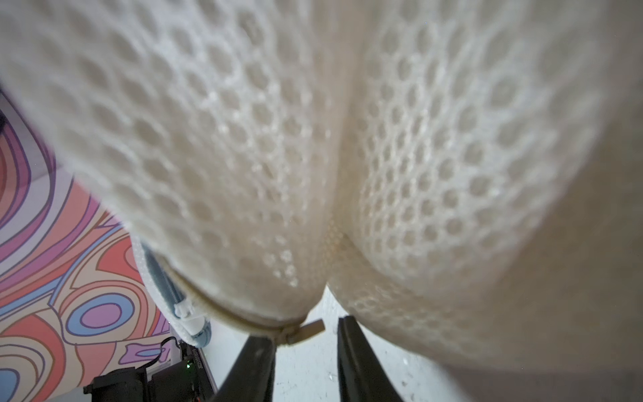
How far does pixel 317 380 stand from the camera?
147mm

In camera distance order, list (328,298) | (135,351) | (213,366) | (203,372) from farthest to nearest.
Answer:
1. (135,351)
2. (203,372)
3. (213,366)
4. (328,298)

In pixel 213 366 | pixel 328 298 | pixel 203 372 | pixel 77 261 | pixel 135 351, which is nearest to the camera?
pixel 328 298

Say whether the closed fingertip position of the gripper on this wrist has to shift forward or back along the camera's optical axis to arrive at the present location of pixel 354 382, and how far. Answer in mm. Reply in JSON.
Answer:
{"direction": "back", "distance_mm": 28}

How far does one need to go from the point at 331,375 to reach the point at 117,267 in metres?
0.629

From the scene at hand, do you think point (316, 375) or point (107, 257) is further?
point (107, 257)

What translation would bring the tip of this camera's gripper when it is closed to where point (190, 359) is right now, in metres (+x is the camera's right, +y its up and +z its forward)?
(-0.205, -0.200, 0.286)

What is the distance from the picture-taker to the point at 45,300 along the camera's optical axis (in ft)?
1.566

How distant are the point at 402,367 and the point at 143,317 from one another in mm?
725

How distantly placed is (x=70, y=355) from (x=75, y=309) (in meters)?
0.104

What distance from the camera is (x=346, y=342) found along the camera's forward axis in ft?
0.251

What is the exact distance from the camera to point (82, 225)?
1.610 ft

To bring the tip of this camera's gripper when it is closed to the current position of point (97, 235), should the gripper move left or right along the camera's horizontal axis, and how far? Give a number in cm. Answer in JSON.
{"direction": "left", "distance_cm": 48.4}

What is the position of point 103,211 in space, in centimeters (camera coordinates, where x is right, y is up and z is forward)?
(-46.8, -2.4, 50.7)

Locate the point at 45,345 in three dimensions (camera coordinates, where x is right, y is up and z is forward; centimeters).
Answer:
(-57.9, -29.5, 48.8)

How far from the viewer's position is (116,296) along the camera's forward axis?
0.550 metres

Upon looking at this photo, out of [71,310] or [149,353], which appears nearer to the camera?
[71,310]

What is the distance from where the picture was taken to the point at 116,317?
558mm

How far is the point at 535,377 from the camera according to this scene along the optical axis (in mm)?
67

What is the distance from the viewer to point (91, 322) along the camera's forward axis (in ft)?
1.737

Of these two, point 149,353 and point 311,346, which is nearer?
point 311,346

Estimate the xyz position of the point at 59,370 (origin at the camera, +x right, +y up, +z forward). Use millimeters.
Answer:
(-572, -359, 509)

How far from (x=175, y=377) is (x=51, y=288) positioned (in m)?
0.367

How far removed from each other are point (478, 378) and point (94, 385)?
0.467m

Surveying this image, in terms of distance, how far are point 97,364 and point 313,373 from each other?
71.2 centimetres

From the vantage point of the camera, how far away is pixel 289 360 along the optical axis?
0.563ft

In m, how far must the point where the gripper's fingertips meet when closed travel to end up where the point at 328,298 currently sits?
0.042
